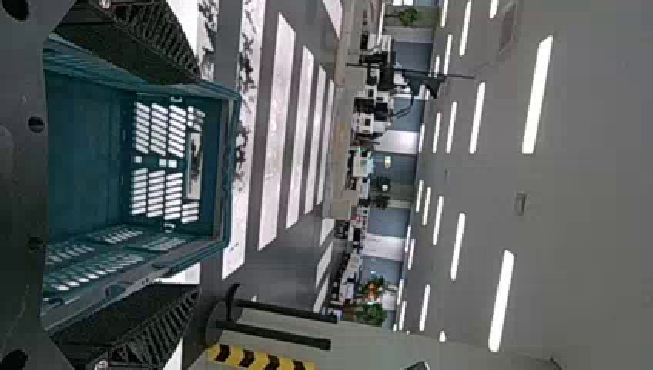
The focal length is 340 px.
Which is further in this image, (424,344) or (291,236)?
(291,236)

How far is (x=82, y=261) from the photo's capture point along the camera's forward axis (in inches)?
12.93

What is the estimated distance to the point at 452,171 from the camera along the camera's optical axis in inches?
305.26

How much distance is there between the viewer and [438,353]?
271.5cm

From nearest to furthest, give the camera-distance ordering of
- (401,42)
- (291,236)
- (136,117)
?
(136,117) < (291,236) < (401,42)

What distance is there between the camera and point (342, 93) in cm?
689.5

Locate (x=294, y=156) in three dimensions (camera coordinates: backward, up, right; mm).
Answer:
(-4153, 335, -393)

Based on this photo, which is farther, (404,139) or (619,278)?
(404,139)

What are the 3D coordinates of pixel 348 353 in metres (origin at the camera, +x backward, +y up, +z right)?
(-2.611, -1.339, 0.174)

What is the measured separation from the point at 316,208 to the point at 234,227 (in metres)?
3.452

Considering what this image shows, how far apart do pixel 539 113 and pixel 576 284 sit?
74.65 inches

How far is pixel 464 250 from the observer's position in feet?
19.398

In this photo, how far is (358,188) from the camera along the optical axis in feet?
32.439

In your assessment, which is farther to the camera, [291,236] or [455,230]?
[455,230]

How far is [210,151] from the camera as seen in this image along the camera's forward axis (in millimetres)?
438

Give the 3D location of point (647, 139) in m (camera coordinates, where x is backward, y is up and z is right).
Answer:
(-2.090, 0.277, 2.023)

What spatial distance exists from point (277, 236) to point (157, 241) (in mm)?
3520

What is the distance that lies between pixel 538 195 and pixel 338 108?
4.165 m

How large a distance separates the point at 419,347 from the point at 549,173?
6.855 ft

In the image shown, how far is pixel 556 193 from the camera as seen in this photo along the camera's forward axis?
3.081 m

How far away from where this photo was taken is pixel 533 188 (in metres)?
3.555

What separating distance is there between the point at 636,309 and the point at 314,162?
411.2 centimetres

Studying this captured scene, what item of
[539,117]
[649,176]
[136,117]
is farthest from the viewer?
[539,117]
